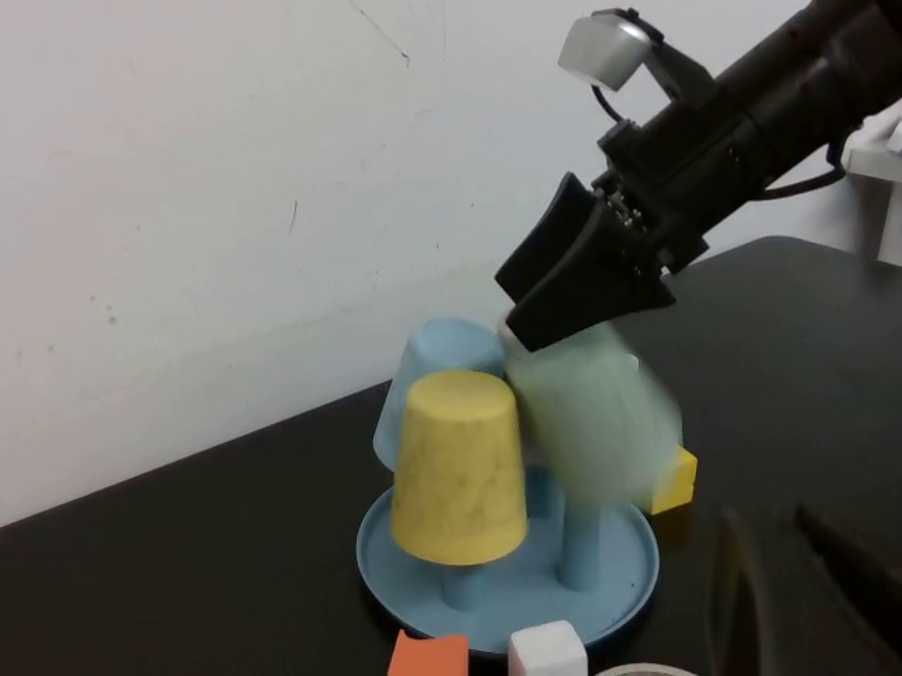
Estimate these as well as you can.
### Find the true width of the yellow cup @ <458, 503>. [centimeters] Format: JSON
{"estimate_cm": 7.0}

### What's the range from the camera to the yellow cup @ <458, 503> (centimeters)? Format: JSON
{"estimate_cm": 46.4}

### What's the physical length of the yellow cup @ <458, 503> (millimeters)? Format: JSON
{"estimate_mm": 108}

